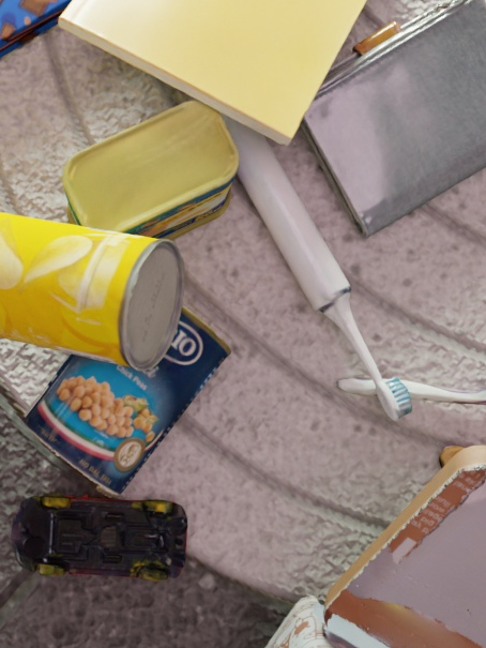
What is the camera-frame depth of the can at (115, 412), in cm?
57.7
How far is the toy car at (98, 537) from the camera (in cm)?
59.5
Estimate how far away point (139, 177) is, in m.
0.548
